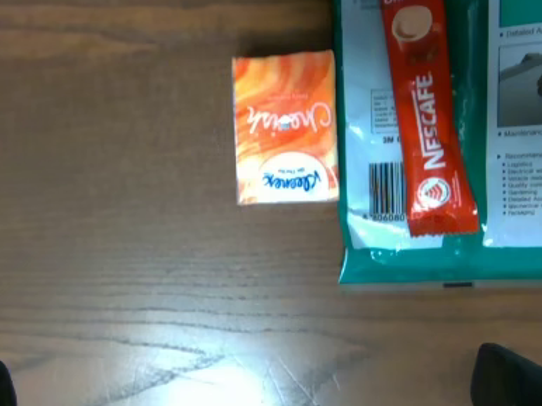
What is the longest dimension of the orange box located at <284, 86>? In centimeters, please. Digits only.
7.1
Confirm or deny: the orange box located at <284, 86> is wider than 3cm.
yes
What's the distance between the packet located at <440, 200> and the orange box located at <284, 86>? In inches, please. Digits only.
3.8
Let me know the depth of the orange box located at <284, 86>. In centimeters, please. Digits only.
22.2
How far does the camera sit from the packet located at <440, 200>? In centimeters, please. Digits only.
22.6
